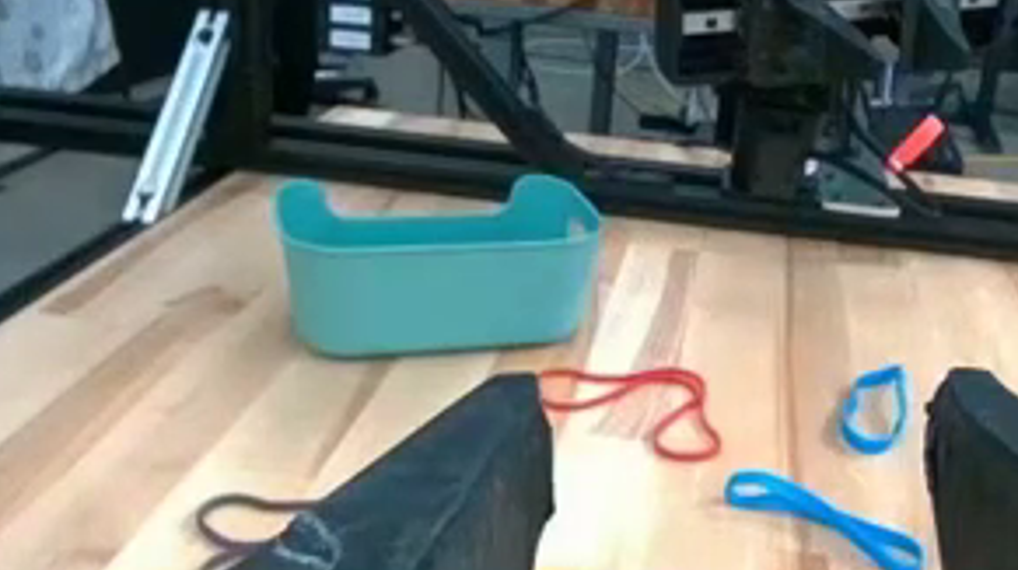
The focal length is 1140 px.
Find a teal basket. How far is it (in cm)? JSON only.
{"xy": [411, 281], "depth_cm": 52.0}
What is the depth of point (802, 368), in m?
0.565
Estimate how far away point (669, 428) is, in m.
0.501
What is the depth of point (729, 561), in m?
0.413
